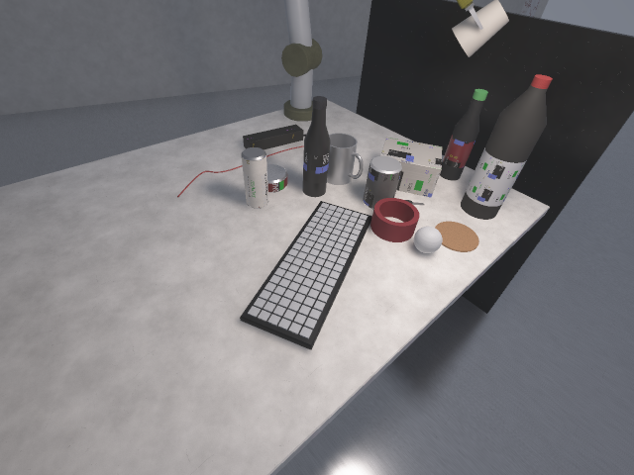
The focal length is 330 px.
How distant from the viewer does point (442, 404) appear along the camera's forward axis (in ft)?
3.743

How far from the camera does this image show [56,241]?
0.664 meters

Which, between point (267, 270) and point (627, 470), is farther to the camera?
point (627, 470)

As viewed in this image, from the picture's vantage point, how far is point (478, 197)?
30.28 inches

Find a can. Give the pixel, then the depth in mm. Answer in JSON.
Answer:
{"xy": [381, 179], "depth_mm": 737}

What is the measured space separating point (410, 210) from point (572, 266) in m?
1.441

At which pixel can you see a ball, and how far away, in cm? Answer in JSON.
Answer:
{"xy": [428, 239], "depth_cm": 66.3}

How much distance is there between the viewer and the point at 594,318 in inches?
56.89

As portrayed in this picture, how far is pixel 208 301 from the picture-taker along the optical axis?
0.582 metres

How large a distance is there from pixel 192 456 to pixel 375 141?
3.093ft

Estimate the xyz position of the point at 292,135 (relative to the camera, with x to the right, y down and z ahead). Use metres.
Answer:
(-0.074, -0.312, 1.005)

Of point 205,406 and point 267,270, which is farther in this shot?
point 267,270

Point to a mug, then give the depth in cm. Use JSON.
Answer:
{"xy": [343, 159], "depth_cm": 81.8}

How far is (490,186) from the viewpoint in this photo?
739 millimetres

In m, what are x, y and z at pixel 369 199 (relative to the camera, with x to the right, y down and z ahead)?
(0.126, -0.091, 0.786)

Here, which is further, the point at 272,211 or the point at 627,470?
the point at 627,470

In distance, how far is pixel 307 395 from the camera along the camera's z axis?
1.557ft

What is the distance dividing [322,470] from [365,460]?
13.3cm

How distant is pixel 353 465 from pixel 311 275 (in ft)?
2.406

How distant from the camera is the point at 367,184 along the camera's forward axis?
0.779 metres
